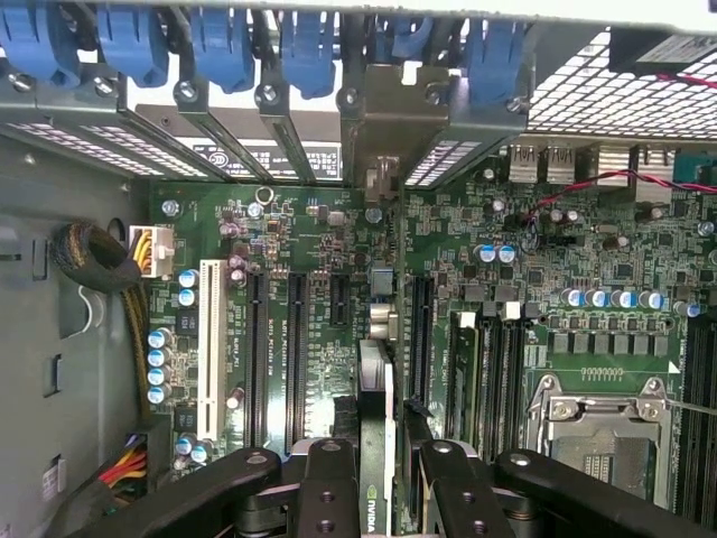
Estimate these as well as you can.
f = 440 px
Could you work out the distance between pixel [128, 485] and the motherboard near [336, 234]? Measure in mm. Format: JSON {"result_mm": 147}
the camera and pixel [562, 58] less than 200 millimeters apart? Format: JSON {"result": true}
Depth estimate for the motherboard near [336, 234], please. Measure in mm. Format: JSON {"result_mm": 219}
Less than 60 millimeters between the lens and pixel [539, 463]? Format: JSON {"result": false}
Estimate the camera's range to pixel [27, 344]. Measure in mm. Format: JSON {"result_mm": 147}
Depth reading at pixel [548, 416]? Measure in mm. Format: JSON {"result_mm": 222}
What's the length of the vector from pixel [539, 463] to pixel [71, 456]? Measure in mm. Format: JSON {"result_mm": 173}
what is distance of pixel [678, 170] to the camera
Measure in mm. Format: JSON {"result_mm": 214}
